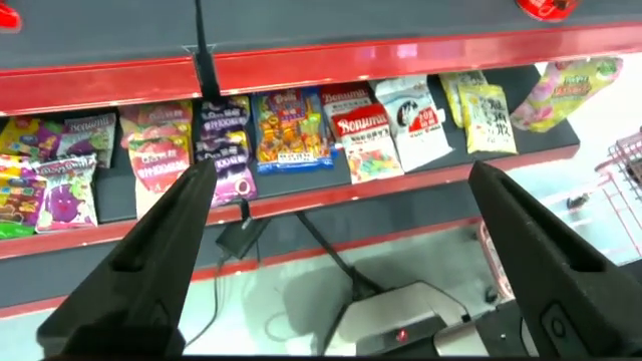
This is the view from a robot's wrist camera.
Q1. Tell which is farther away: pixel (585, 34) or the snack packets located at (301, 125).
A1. Probably the snack packets located at (301, 125).

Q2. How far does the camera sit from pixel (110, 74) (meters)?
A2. Roughly 0.301 meters.

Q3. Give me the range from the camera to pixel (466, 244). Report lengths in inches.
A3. Roughly 49.0 inches.

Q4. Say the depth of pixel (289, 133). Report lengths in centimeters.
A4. The depth is 71.3 centimeters.

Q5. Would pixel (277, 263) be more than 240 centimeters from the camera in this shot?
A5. no

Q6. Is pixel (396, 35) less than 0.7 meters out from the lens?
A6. yes

